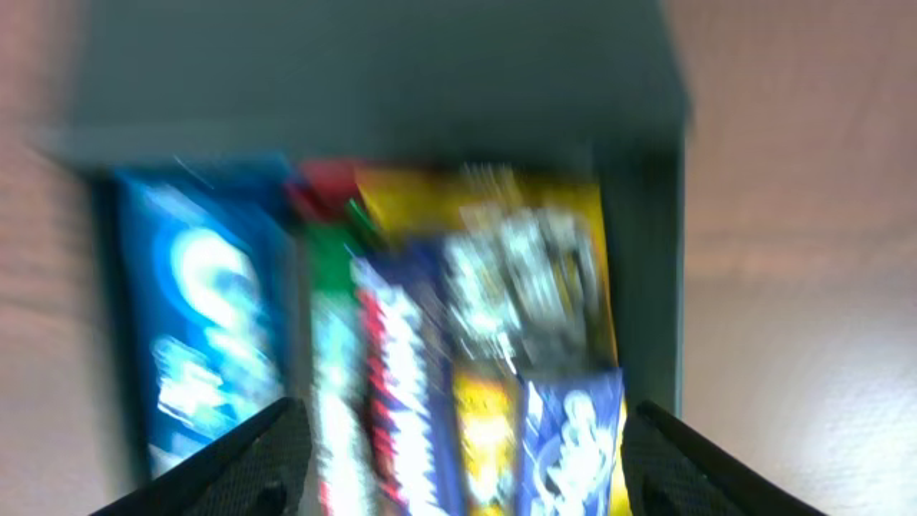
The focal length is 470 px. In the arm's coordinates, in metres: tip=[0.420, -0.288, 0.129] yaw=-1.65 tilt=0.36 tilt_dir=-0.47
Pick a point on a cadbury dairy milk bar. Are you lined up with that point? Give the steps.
Cadbury dairy milk bar: at (399, 280)
Spot straight below the gripper: (430, 328)
Error right in the image ≈ -0.010 m
Error up in the image ≈ 0.017 m
Image right, in the arm's axes = (cos(yaw), sin(yaw)) = (cos(-1.65), sin(-1.65)) = (-0.079, -0.997)
Image up, in the arm's axes = (-sin(yaw), cos(yaw)) = (0.997, -0.079)
Move = error right × image right + error up × image up = -0.010 × (-0.079, -0.997) + 0.017 × (0.997, -0.079) = (0.018, 0.009) m
Target = tip + move = (0.420, -0.288) + (0.018, 0.009) = (0.438, -0.279) m
Distance to move = √(0.018² + 0.009²) = 0.02012 m
Lined up (within 0.02 m)? 0.02012 ≥ 0.02, so no
